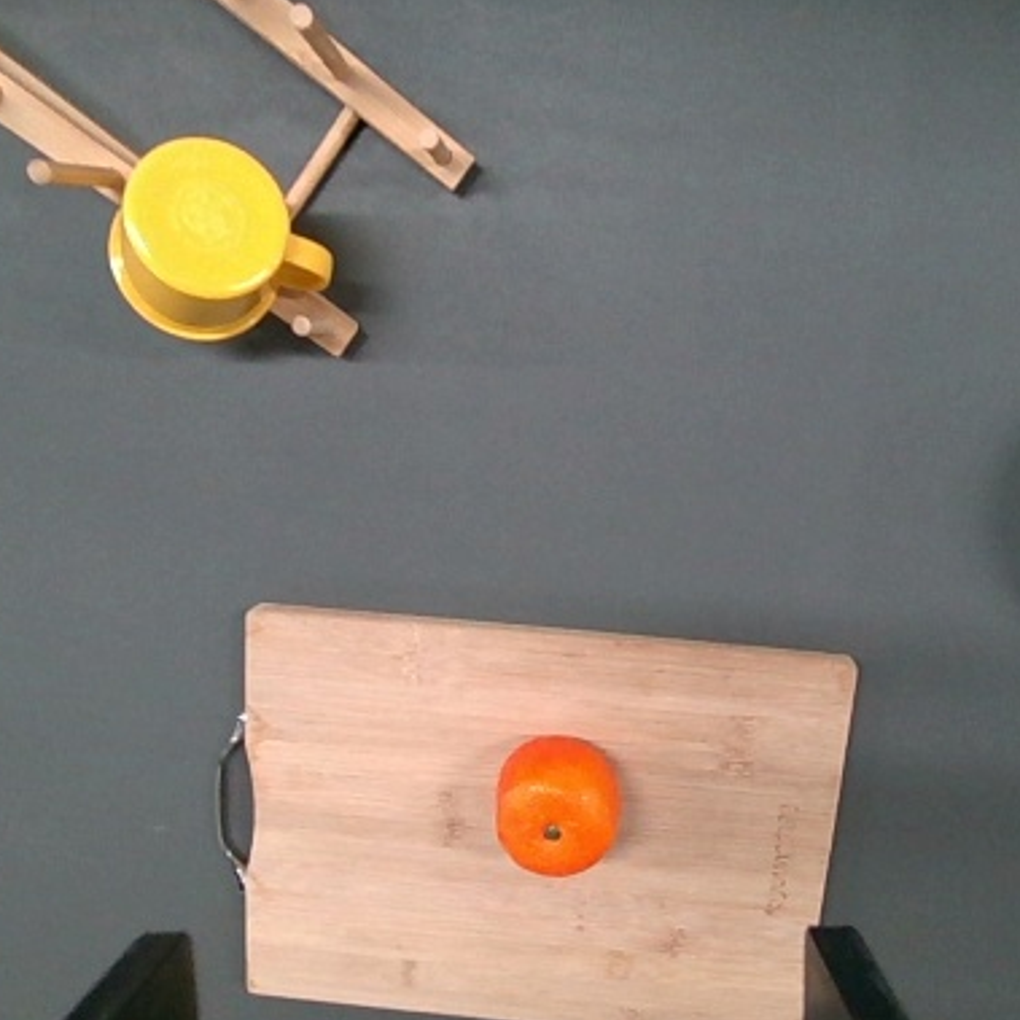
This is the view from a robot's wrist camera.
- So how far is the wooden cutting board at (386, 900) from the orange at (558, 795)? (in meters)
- 0.150m
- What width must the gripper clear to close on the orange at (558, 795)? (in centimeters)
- 6.3cm
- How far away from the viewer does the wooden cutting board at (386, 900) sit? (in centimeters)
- 60.4cm
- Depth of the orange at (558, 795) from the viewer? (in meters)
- 0.523m
